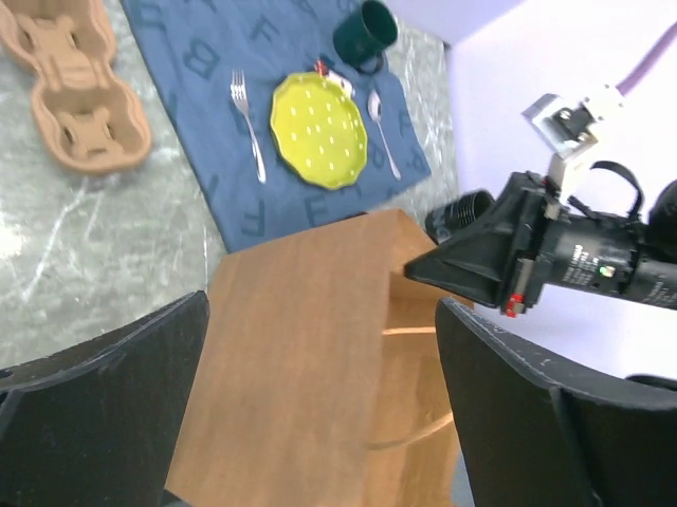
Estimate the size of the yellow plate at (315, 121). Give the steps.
True size: about 19.7 cm
Opposite edges: (299, 73), (338, 188)
Apparent size = sqrt((338 - 299)^2 + (188 - 73)^2) = 121 px
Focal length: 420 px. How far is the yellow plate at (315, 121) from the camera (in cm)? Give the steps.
Depth = focal length * true size / apparent size = 420 * 19.7 / 121 = 68.4 cm
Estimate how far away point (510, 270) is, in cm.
31.7
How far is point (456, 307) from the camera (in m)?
0.131
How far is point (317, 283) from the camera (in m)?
0.366
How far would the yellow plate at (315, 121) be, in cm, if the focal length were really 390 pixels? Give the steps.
Depth = focal length * true size / apparent size = 390 * 19.7 / 121 = 63.5 cm
